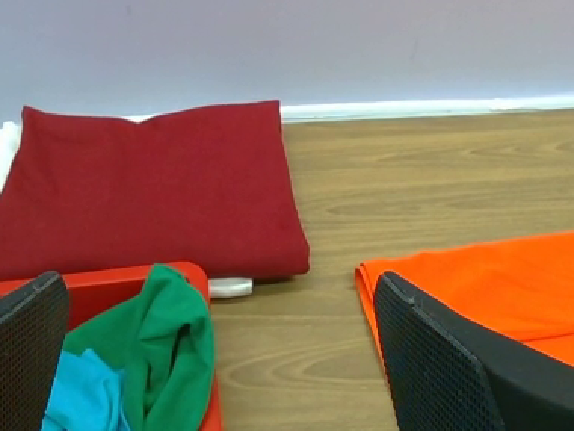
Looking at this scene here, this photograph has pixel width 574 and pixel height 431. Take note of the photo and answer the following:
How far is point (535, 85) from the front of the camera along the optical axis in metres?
0.698

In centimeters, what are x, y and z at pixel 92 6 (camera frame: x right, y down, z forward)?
(-20.0, -21.4, 59.2)

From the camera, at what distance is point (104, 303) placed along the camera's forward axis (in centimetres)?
42.0

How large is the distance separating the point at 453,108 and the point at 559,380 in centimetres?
64.1

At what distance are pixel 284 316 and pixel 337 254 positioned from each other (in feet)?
0.268

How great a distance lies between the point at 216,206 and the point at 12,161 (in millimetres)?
217

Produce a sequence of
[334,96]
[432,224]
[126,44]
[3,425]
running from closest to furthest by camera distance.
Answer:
[3,425], [432,224], [126,44], [334,96]

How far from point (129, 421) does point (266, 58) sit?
0.420 meters

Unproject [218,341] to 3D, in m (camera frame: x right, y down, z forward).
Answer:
(-0.056, 0.100, 0.472)

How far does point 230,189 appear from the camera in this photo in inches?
20.86

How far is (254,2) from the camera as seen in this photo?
603 millimetres

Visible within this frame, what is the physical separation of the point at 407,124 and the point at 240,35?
208 millimetres

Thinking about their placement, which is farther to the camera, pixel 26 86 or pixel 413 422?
pixel 26 86

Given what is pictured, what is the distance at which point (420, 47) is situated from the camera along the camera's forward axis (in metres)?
0.653

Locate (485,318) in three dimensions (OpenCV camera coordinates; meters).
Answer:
(0.157, 0.082, 0.483)

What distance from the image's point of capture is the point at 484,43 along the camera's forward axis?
25.81 inches

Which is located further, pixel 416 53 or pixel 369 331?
pixel 416 53

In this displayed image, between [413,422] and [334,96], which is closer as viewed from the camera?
[413,422]

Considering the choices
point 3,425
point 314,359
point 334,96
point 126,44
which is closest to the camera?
point 3,425

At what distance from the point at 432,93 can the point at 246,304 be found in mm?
355

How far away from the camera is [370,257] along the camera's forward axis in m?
0.533

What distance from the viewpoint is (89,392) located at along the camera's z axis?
0.378 m

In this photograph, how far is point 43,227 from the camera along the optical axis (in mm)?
483
